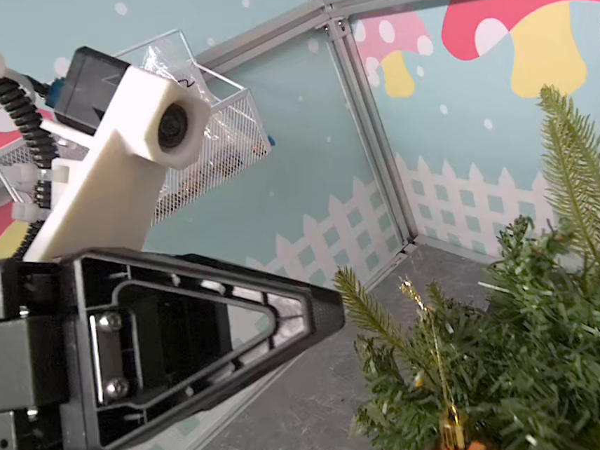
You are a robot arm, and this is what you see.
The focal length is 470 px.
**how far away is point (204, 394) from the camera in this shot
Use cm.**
17.9 centimeters

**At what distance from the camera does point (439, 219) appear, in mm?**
863 millimeters

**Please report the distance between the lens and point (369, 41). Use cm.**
77.1 centimeters

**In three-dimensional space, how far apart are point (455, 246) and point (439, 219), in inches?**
2.3 inches

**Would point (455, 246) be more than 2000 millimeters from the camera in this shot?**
nope

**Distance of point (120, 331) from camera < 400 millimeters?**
yep

